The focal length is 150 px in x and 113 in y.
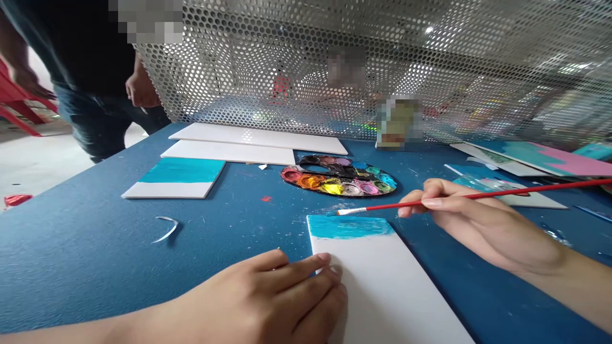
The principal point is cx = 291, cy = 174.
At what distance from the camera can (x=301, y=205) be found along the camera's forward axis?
0.724 feet

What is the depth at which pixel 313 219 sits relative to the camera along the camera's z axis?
19.7 centimetres

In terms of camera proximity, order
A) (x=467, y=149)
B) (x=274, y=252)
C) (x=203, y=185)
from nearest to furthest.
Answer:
1. (x=274, y=252)
2. (x=203, y=185)
3. (x=467, y=149)

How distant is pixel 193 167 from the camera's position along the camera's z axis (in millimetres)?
257

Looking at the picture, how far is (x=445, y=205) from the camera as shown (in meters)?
0.141

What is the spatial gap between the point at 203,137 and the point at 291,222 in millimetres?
318

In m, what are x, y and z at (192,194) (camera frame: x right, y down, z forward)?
(-0.132, 0.036, 0.207)

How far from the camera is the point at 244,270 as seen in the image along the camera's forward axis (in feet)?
0.336

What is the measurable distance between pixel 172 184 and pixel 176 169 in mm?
45

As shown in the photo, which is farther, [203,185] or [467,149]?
[467,149]

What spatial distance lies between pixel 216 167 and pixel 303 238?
0.203 metres

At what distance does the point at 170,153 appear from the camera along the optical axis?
28.3cm

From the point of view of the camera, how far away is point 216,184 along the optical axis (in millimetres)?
235

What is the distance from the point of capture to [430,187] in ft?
0.543

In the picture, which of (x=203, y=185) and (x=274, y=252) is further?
(x=203, y=185)

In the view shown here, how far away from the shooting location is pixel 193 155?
0.288 metres

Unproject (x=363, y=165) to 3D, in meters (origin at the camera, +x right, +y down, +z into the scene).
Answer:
(0.155, -0.023, 0.336)

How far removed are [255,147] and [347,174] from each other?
214 mm

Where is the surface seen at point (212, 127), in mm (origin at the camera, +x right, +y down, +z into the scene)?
(-206, -159, 403)

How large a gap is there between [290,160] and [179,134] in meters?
0.261

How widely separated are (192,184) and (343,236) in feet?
0.720

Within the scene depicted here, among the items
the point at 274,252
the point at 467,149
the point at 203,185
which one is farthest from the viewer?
the point at 467,149
